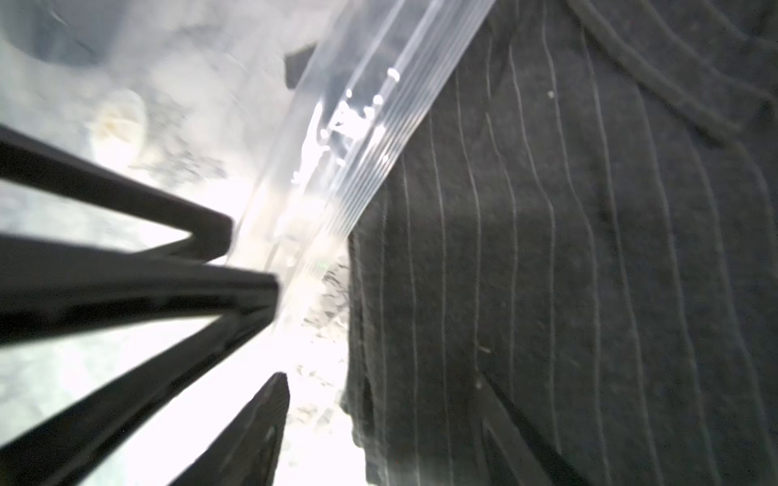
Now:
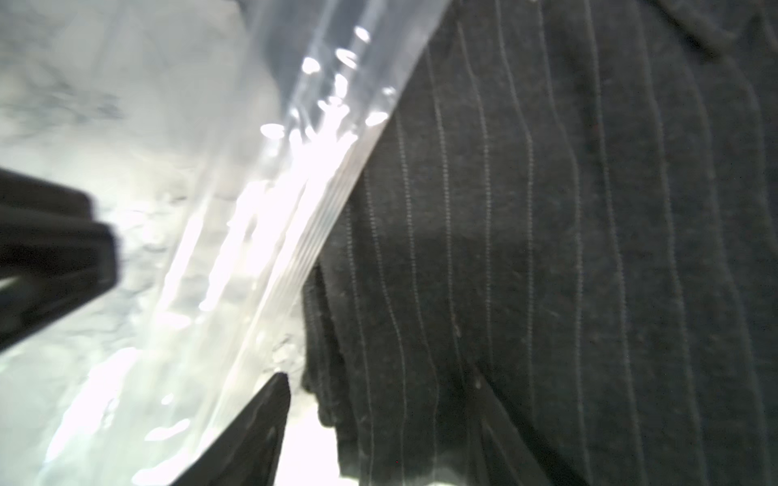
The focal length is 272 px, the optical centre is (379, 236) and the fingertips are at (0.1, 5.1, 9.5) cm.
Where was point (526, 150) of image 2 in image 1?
[548, 215]
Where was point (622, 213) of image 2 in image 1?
[634, 276]
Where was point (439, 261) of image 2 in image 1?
[467, 305]
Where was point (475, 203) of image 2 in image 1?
[503, 256]
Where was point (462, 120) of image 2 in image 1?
[493, 186]
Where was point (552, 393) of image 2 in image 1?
[576, 444]
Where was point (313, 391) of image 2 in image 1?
[350, 411]
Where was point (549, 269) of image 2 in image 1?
[569, 321]
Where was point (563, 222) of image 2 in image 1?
[581, 280]
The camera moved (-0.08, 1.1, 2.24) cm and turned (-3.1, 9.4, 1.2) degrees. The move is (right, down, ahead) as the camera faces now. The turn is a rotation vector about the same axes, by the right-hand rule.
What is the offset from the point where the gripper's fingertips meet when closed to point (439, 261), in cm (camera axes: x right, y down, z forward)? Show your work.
Same point in image 1: (467, 305)
Lens distortion: small, but non-square pixels can throw off triangulation
Estimated depth ≈ 10.5 cm
Right of the camera = (x - centre x) × depth / focal length = (439 - 379) × 10.5 / 272 = 2.3 cm
Down from the camera = (y - centre y) × depth / focal length = (261 - 236) × 10.5 / 272 = 1.0 cm
Offset = (right, down, depth) - fingertips = (2.3, 1.0, 10.5) - (0.1, 5.1, 9.5) = (2.2, -4.1, 1.0) cm
If I closed now, would that point be between the fingertips? no
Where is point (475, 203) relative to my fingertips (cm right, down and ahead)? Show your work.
Same point in image 1: (503, 256)
Lens distortion: small, but non-square pixels can throw off triangulation
Estimated depth ≈ 9.7 cm
Right of the camera = (x - centre x) × depth / focal length = (475 - 379) × 9.7 / 272 = 3.4 cm
Down from the camera = (y - centre y) × depth / focal length = (203 - 236) × 9.7 / 272 = -1.2 cm
Offset = (right, down, depth) - fingertips = (3.4, -1.2, 9.7) - (0.1, 5.1, 9.5) = (3.3, -6.3, 0.2) cm
If I closed now, would that point be between the fingertips? no
